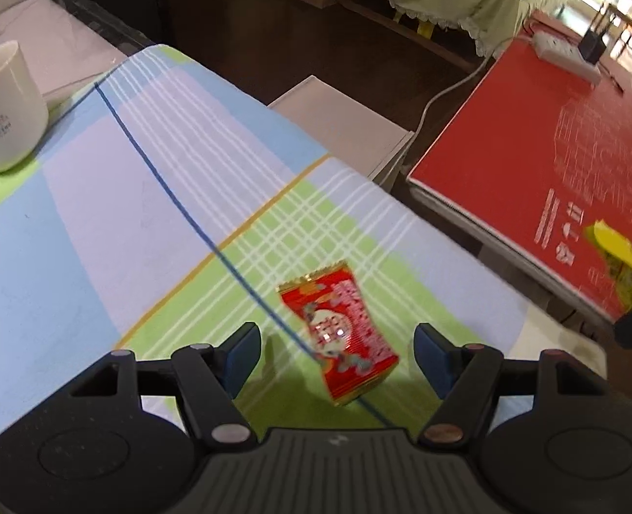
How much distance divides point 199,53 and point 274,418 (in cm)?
169.5

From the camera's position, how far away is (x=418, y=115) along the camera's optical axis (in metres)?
1.303

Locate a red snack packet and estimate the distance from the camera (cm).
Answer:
[344, 336], 17.5 cm

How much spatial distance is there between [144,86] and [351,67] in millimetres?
1363

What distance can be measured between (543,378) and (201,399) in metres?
0.080

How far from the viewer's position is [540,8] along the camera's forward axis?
4.625 ft

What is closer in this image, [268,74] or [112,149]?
[112,149]

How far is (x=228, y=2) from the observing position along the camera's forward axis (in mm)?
1639

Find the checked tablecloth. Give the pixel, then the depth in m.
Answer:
(101, 234), 0.200 m

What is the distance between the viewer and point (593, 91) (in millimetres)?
492

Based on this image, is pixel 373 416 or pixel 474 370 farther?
pixel 373 416

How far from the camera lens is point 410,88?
137.3 cm

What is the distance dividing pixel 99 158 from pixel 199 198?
0.093 metres

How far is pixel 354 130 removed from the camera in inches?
31.92

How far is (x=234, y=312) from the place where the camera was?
188 mm

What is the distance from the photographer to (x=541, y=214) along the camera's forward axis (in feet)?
1.127

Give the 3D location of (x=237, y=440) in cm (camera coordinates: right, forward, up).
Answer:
(-1.5, 6.2, -3.5)

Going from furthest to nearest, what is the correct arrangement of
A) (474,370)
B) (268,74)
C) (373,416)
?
(268,74)
(373,416)
(474,370)

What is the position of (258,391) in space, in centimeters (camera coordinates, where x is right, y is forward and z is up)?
(-2.9, 17.2, -6.8)
